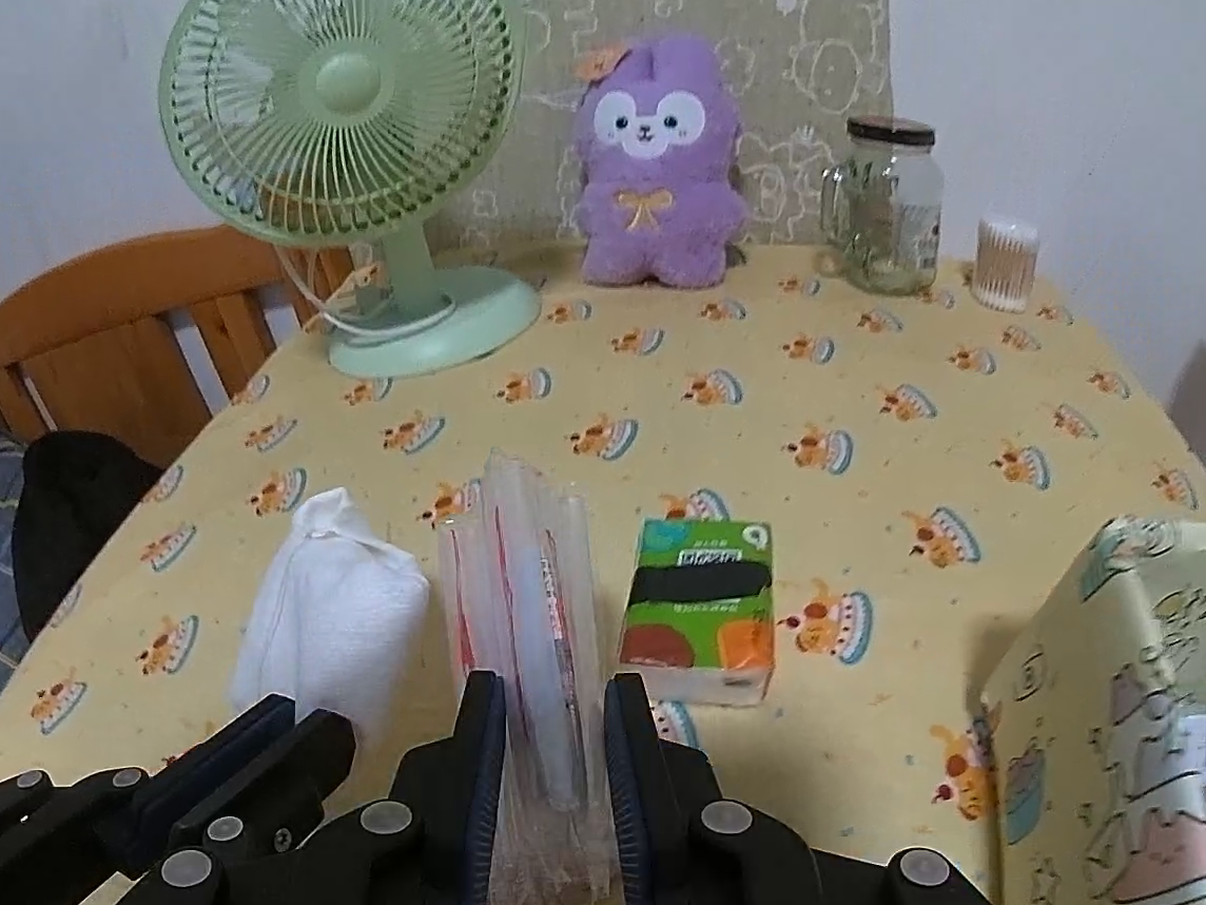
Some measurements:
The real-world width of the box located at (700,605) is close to 5cm.
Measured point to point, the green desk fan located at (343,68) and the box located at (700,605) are 32cm apart.
